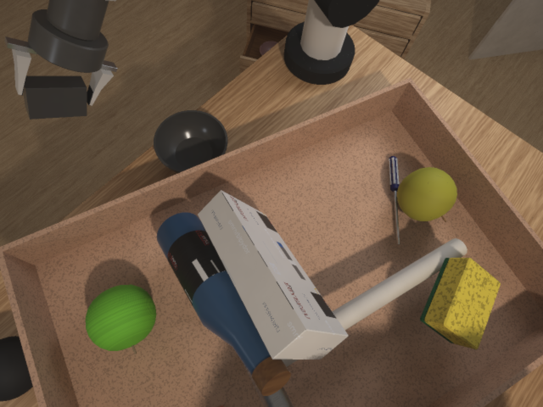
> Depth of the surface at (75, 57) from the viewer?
Approximately 0.407 m.
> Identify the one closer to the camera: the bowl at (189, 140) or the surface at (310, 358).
The surface at (310, 358).
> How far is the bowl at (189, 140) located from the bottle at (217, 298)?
Approximately 0.296 m.
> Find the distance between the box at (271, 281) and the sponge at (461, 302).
Approximately 0.229 m.
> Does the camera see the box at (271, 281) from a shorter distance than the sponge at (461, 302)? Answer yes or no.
Yes.
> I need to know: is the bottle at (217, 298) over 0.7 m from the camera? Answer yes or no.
No.
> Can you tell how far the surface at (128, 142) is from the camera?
Approximately 1.467 m.
